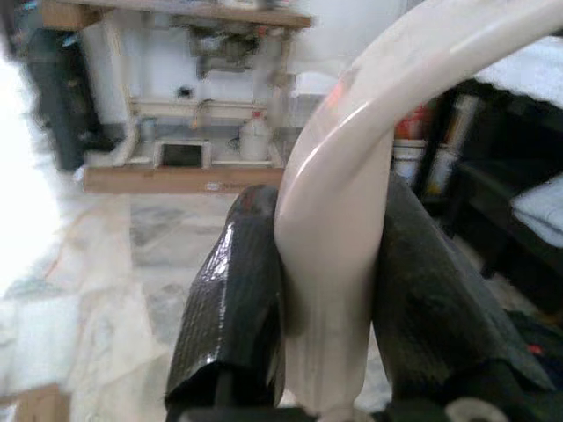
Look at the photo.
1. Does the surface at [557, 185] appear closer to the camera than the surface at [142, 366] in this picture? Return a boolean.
True
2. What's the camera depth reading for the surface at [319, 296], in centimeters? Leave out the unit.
6.9
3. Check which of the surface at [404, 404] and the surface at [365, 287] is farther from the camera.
surface at [404, 404]
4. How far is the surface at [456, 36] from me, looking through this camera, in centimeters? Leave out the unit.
7.8
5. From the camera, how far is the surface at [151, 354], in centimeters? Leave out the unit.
87.1
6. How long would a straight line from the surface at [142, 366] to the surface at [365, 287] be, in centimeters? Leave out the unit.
92.9
